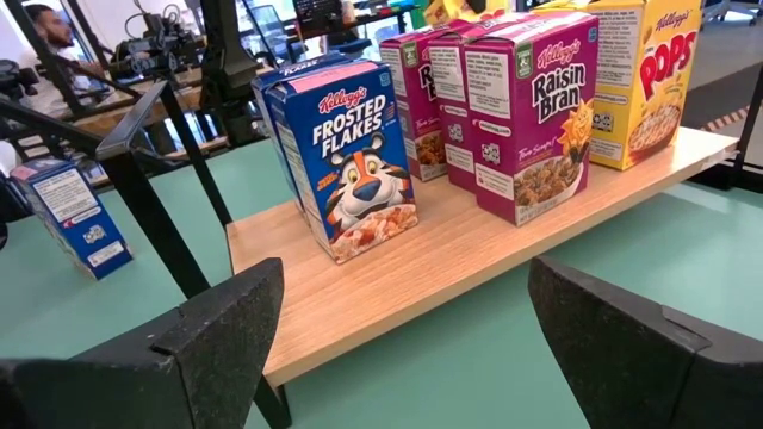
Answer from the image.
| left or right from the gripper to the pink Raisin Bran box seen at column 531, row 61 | right |
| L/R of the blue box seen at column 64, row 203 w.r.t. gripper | left |
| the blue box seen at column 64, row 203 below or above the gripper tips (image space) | above |
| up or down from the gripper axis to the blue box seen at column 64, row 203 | down |
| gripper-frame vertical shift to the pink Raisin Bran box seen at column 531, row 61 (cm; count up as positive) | 6.0 |
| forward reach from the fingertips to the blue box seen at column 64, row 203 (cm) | 27.3 |
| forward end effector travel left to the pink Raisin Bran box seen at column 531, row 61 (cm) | 13.6 |
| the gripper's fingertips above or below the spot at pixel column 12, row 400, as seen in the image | above |
